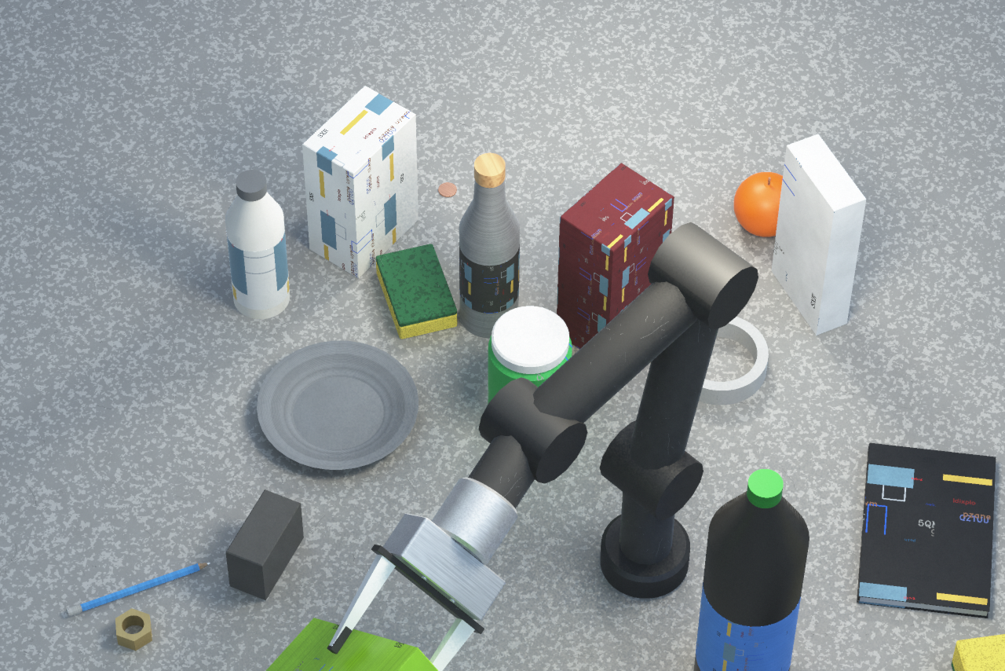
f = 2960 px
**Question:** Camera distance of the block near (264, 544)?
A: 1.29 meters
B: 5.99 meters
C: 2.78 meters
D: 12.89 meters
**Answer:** C: 2.78 meters

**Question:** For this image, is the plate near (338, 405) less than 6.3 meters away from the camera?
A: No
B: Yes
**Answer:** B: Yes

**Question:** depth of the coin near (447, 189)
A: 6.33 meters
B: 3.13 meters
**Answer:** B: 3.13 meters

